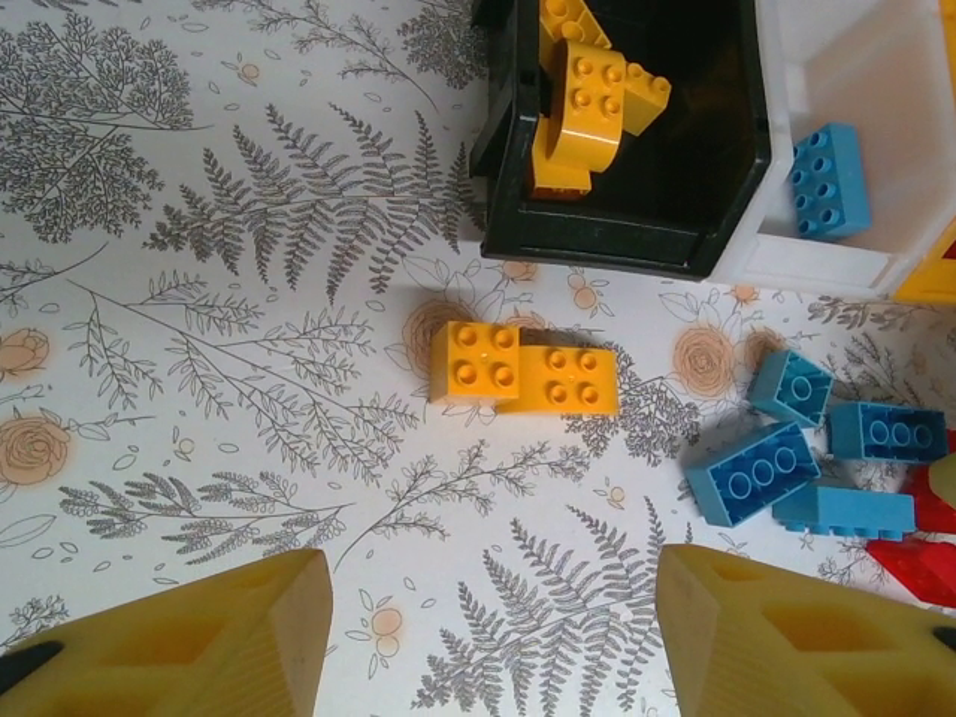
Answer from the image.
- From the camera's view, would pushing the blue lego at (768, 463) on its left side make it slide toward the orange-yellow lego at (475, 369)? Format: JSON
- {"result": "no"}
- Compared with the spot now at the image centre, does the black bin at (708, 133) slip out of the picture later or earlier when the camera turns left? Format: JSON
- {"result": "earlier"}
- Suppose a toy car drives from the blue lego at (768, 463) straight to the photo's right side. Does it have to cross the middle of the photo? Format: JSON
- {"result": "no"}
